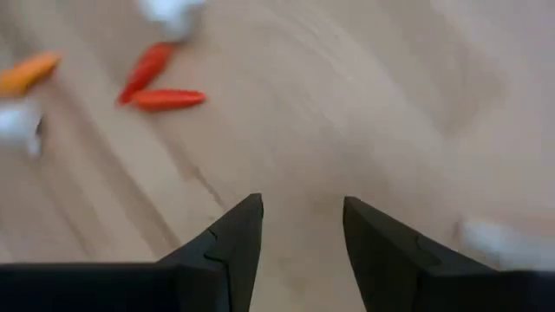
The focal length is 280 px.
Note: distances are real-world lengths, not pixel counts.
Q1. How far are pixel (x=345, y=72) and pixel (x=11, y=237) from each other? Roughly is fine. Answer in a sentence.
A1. It comes to 313mm.

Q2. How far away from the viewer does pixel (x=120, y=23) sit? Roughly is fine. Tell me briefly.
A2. Looks like 219mm.

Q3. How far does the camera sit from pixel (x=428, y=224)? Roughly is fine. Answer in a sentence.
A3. Its depth is about 174mm.

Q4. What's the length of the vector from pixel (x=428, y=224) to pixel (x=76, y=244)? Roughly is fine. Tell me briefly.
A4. About 269mm, straight-line.

